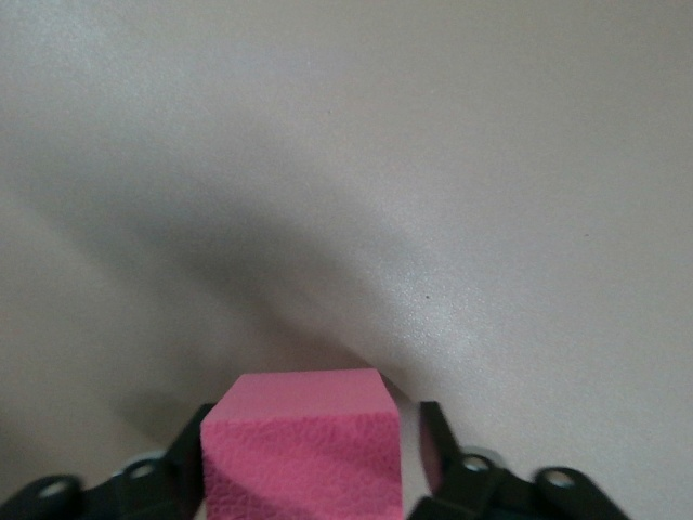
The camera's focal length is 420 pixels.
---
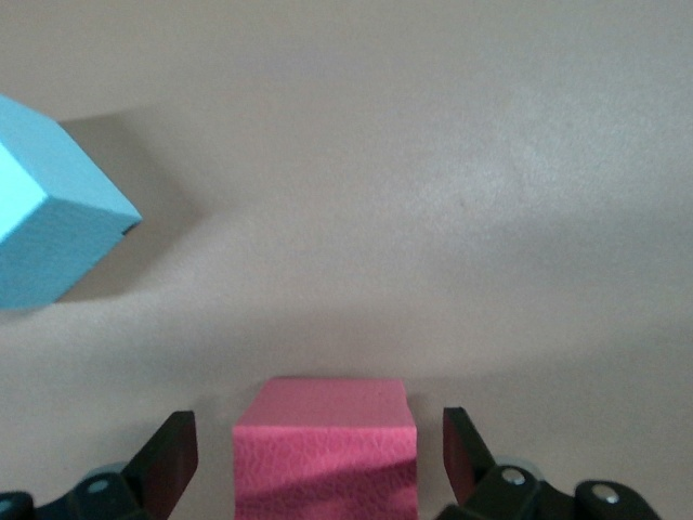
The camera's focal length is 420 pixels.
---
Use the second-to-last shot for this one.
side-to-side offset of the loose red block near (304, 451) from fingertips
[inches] left: 0.1
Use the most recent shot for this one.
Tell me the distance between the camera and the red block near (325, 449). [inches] 4.9
